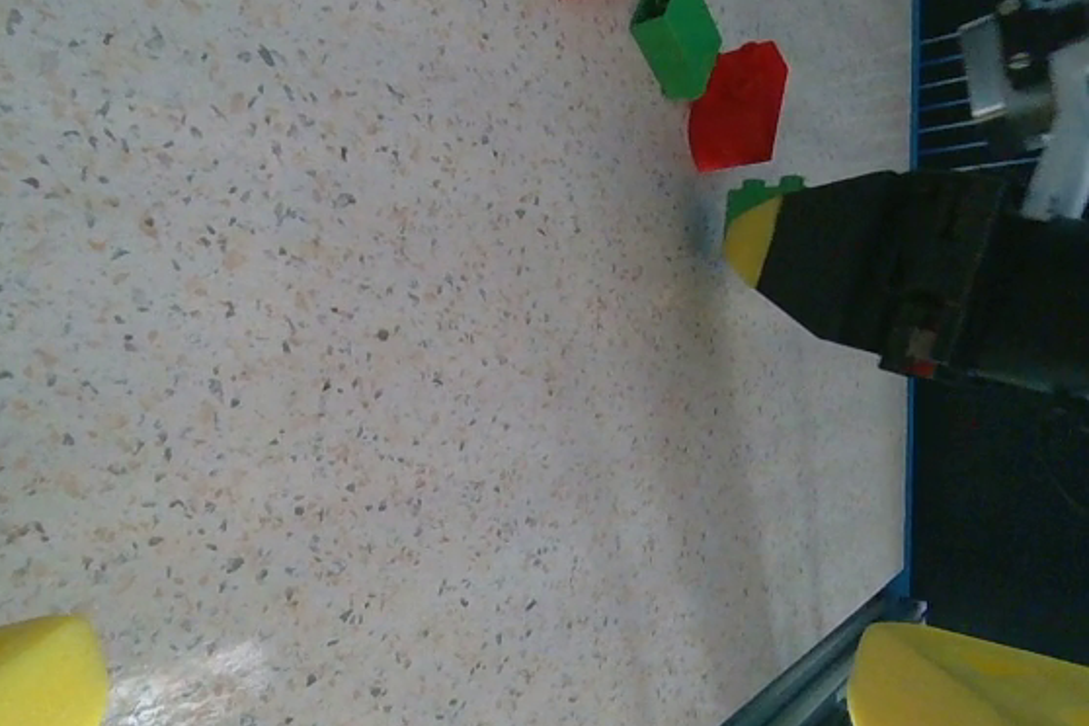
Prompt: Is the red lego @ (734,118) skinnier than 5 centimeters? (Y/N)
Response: Y

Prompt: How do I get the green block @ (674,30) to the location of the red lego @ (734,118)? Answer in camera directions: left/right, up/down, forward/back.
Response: right 4 centimeters, then down 2 centimeters, then forward 4 centimeters

